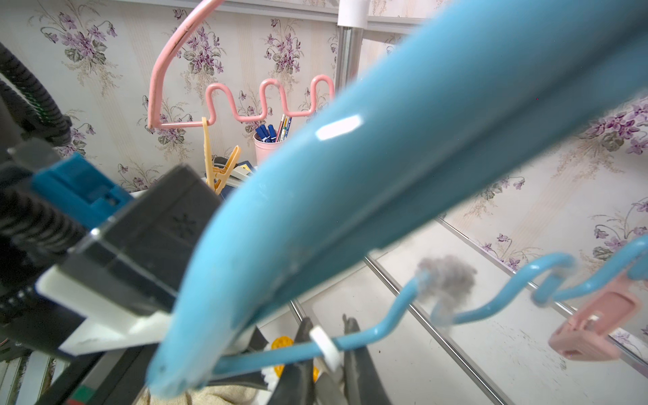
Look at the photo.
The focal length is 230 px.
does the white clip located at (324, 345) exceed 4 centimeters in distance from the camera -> yep
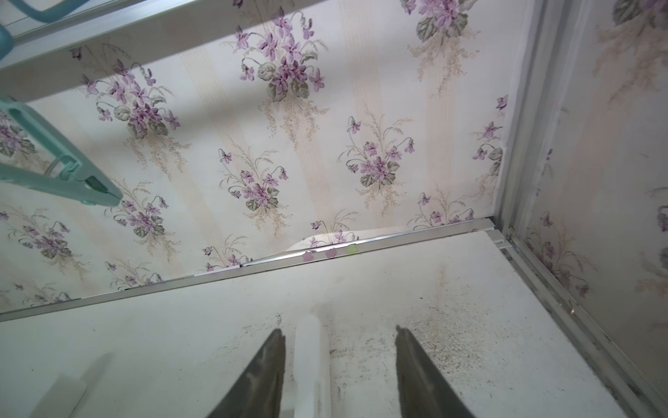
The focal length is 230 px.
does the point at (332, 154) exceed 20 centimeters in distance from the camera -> yep
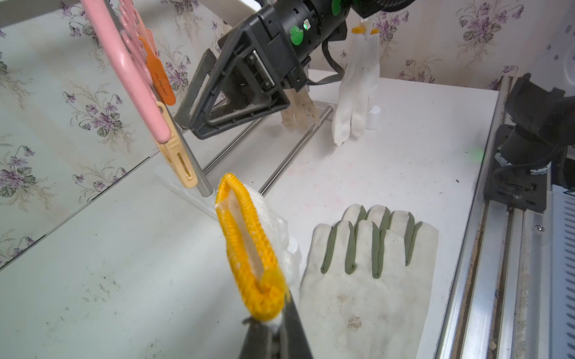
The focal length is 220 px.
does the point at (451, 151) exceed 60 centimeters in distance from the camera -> nope
